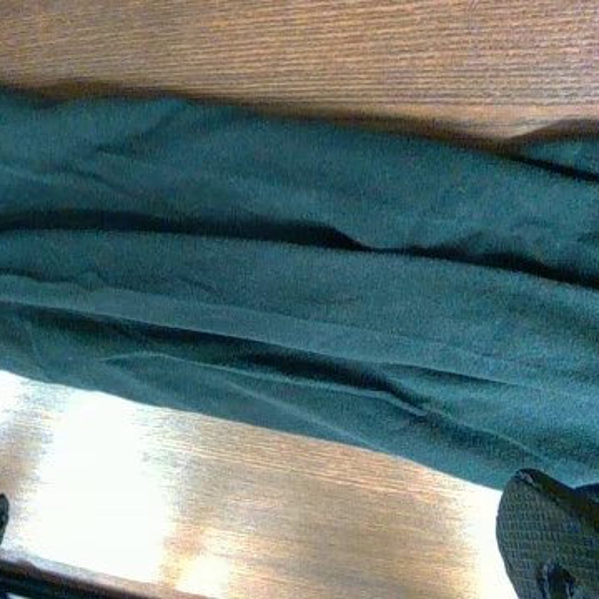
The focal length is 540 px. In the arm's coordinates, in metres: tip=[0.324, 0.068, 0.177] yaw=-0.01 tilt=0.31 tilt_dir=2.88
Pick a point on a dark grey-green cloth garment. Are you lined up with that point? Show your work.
Dark grey-green cloth garment: pixel (485, 315)
Where the gripper would land: (367, 246)
Gap right in the picture ~ 0.056 m
Gap up in the picture ~ -0.026 m
Picture right, in the arm's axes = (cos(yaw), sin(yaw)) = (cos(-0.01), sin(-0.01)) = (1.000, -0.010)
Picture up, in the arm's axes = (-sin(yaw), cos(yaw)) = (0.010, 1.000)
Move = gap right * picture right + gap up * picture up = 0.056 * (1.000, -0.010) + (-0.026) * (0.010, 1.000) = (0.056, -0.027) m
Target = tip + move = (0.324, 0.068) + (0.056, -0.027) = (0.380, 0.041) m
Distance to move = sqrt(0.056**2 + (-0.027)**2) = 0.062 m
Lined up (within 0.02 m)? 0.062 >= 0.02, so no
